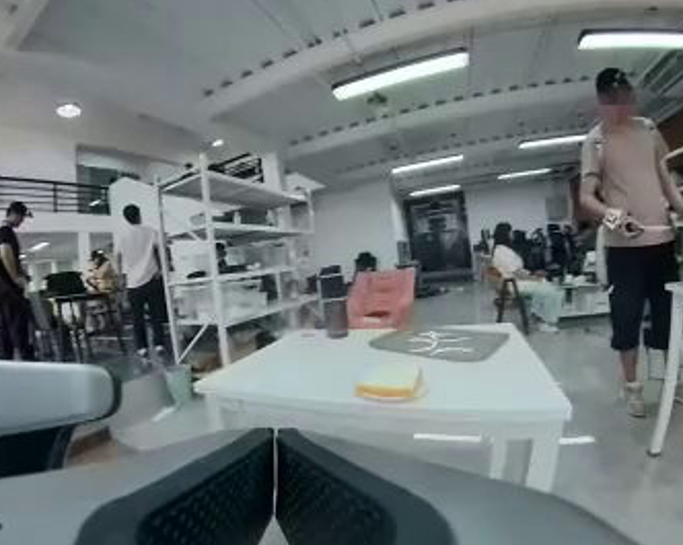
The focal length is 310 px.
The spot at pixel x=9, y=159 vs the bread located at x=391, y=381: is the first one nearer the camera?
no
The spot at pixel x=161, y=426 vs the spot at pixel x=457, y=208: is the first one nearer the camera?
yes
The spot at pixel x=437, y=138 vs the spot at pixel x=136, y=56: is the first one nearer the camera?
no
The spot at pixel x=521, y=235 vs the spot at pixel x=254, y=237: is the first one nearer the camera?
no
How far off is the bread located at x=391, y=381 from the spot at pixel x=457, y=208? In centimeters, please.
658 centimeters
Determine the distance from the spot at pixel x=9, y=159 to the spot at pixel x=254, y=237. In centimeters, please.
685 centimeters
